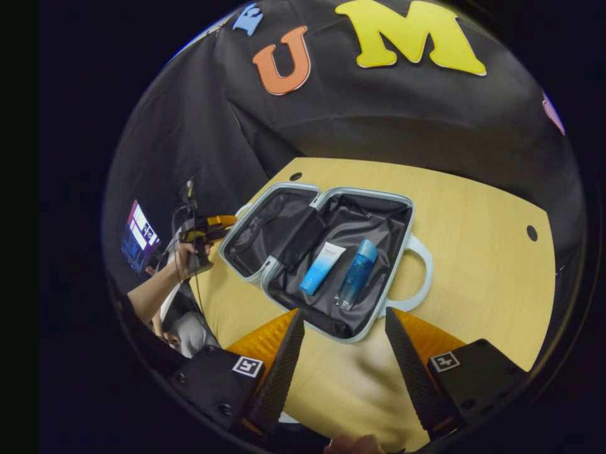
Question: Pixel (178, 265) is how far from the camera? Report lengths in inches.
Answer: 16.3 inches

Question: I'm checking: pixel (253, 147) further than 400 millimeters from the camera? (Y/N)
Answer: Y

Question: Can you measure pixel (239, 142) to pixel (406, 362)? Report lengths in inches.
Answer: 34.4 inches

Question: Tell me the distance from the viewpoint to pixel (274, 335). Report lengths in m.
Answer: 0.105 meters

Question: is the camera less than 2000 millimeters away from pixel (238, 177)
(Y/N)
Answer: Y

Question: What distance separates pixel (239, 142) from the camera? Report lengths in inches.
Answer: 29.3 inches

